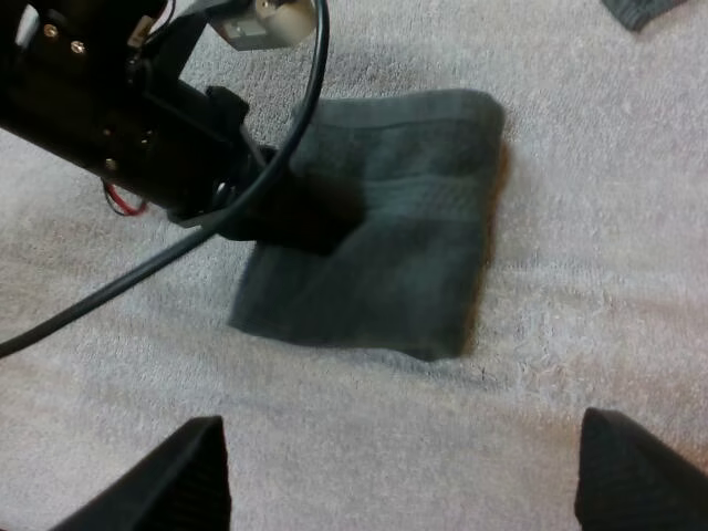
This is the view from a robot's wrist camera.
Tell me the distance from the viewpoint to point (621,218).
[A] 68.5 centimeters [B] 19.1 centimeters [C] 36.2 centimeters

[C]

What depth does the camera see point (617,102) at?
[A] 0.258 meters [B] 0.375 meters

[B]

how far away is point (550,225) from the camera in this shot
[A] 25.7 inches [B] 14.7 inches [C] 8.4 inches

[B]

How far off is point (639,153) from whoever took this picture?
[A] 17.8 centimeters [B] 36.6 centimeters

[B]

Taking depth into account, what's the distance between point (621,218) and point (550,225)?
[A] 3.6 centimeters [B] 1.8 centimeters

[A]

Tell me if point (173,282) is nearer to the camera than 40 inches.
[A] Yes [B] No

[A]

